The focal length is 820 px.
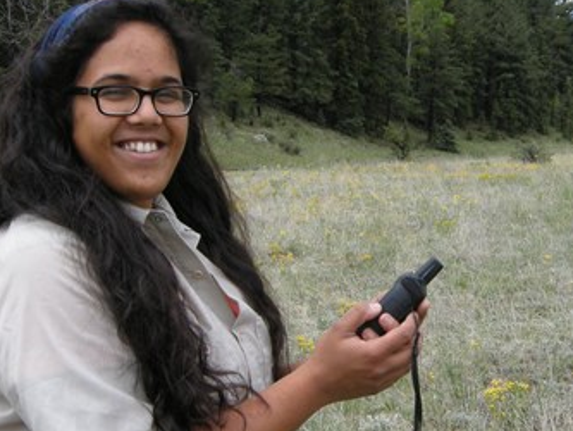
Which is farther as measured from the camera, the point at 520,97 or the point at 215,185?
the point at 520,97

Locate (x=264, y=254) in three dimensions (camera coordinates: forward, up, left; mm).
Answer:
(7659, -359, 201)

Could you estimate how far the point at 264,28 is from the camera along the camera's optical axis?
44311 millimetres

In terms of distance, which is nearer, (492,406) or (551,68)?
(492,406)

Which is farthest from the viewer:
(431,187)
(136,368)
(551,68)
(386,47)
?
(551,68)

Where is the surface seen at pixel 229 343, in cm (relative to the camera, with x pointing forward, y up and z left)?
(167, -26, 11)

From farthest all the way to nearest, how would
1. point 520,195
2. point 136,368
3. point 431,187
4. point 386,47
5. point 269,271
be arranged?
point 386,47
point 431,187
point 520,195
point 269,271
point 136,368

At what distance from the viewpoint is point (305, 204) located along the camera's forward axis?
10.4m

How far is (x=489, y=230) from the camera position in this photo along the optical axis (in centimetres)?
803

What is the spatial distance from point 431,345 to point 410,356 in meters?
3.33

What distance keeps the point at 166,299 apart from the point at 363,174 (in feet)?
43.4

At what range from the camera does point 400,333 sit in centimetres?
153

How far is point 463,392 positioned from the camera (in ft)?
13.4

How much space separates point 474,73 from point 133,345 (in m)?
53.1

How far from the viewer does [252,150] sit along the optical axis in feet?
116

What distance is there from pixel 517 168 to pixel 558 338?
32.5ft

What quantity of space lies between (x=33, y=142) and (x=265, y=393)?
0.66 m

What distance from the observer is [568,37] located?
63276mm

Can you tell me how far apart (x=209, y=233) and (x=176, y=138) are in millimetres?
428

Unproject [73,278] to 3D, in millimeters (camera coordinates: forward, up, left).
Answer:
(1401, -104, 349)

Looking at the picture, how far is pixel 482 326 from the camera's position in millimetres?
5075

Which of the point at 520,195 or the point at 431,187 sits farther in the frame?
the point at 431,187

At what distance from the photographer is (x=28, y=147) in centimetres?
164
